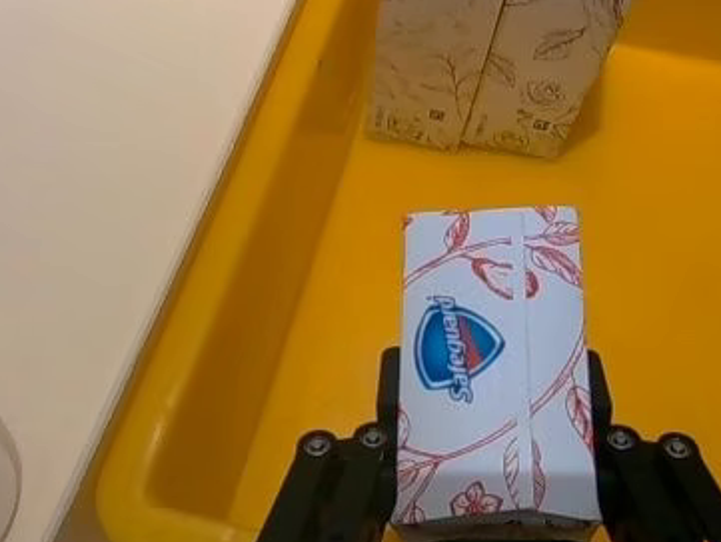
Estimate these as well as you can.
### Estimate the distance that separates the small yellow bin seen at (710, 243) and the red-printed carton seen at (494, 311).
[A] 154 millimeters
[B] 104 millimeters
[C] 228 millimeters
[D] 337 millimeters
[A]

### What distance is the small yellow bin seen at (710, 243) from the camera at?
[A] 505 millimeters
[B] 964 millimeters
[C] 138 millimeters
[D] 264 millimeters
[D]

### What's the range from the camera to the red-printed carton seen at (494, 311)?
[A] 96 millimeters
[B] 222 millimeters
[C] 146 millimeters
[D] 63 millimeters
[C]

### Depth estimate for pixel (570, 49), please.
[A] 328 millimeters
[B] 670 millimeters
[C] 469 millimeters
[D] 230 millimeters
[D]

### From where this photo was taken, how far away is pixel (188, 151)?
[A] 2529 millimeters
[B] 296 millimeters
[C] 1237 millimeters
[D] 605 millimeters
[B]

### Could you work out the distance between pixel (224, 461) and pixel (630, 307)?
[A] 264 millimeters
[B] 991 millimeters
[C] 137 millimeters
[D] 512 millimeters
[C]

